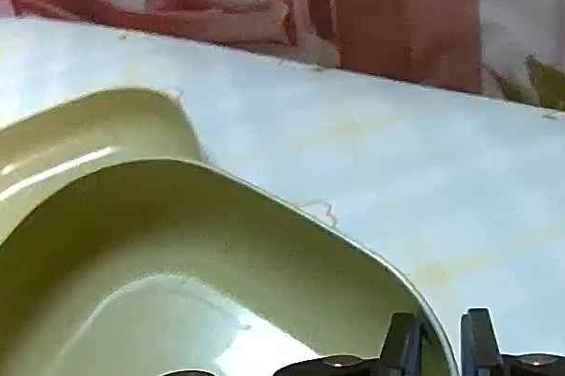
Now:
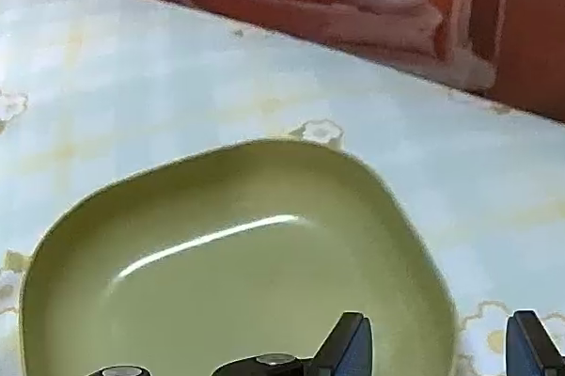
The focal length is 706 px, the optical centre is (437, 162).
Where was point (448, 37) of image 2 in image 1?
[296, 24]
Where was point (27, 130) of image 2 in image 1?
out of view
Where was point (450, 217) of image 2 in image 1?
[251, 142]
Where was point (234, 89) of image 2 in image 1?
[109, 74]
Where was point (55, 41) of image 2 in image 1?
out of view
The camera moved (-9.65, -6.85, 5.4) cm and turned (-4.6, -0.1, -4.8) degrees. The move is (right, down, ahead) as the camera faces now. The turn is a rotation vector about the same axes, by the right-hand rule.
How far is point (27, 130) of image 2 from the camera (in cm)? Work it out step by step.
Match in image 1: out of view, so can't triangulate
Depth by eye ≈ 32.8 cm
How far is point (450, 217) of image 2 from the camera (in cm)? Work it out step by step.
Match in image 1: (251, 142)
Lens distortion: small
With the camera's turn undone = (251, 142) rotated by (4.6, 0.1, 4.8) degrees = (256, 70)
Parallax in x = 256 - 450 = -194 px
Pixels from centre = 256 - 437 = -181 px
Depth = (focal length * move right - pixels from centre * move ahead) / parallax = (706 * (-9.65) - (-181) * 5.4) / (-194) = (-6812.9 - (-977.4)) / (-194) = -5835.5 / (-194) = 30.1 cm
